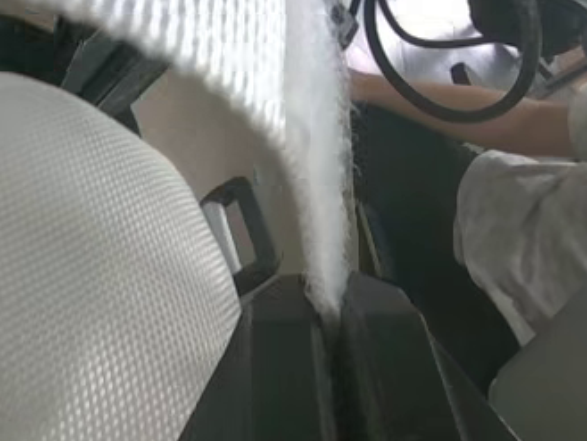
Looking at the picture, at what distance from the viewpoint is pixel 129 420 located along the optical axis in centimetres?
10.9

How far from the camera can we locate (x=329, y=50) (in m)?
0.092

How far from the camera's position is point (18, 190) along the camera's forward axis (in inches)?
4.68

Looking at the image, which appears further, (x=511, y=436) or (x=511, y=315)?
(x=511, y=315)

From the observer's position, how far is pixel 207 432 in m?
0.064

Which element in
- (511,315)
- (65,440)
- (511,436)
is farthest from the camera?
(511,315)

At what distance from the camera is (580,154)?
0.921 metres

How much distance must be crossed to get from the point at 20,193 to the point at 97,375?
3.4cm

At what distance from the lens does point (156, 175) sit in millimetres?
149

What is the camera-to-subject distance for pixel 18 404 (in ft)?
0.325

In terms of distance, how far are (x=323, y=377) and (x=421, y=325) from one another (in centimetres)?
1.3

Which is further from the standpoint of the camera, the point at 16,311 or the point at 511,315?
the point at 511,315

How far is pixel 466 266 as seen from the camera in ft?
3.106

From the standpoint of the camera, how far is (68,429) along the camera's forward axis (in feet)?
0.333

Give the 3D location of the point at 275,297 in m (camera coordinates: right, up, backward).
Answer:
(-0.002, -0.009, -0.081)

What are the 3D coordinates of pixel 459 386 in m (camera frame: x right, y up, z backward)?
(0.016, -0.016, -0.068)

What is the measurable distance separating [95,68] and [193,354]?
0.089 m

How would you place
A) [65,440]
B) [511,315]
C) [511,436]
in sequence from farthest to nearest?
[511,315], [65,440], [511,436]

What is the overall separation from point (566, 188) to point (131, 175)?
0.848 meters

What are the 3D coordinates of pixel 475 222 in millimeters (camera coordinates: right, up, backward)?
(241, -3, -949)

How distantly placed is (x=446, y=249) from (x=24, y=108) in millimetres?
874
